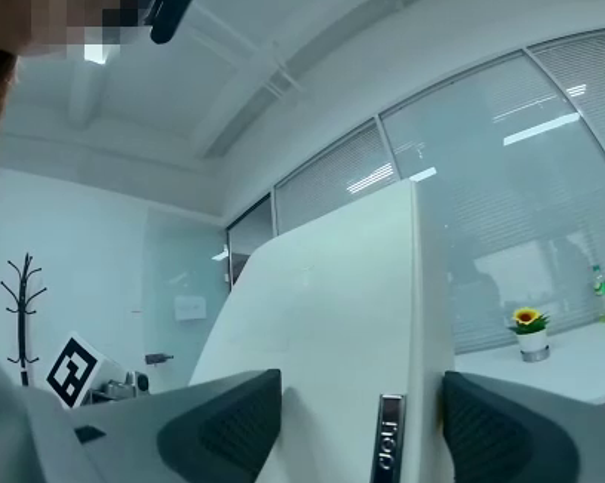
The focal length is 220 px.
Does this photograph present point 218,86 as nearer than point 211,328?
No

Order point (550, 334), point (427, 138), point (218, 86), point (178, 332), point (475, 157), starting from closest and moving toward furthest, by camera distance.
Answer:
point (550, 334)
point (475, 157)
point (427, 138)
point (178, 332)
point (218, 86)

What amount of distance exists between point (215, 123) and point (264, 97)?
581mm

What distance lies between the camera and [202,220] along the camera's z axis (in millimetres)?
2378

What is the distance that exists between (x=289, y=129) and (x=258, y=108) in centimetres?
73.1

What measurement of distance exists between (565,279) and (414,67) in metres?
1.584

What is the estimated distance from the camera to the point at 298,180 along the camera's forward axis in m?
1.819

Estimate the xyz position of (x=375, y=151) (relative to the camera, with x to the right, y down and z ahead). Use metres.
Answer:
(0.444, -0.585, 1.344)

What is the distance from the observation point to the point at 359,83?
1.536 meters

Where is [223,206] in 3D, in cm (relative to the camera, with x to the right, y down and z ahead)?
(-90.8, -40.0, 261.8)

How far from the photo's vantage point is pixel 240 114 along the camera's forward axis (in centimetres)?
246.1

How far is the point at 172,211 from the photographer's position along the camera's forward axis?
218.0 centimetres

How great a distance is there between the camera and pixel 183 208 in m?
2.380

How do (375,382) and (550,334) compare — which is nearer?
(375,382)

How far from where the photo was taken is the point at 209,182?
2.699 metres

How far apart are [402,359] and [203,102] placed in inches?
116.35

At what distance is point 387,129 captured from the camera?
1.306m

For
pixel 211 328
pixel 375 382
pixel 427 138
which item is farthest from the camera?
pixel 211 328

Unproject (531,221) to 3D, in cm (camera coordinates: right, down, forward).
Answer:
(98.7, -12.3, 66.4)

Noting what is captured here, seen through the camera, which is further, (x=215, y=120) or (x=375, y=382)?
(x=215, y=120)

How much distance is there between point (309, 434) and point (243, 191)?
2.412m

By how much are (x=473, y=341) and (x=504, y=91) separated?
137.8 centimetres

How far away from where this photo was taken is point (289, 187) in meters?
1.880
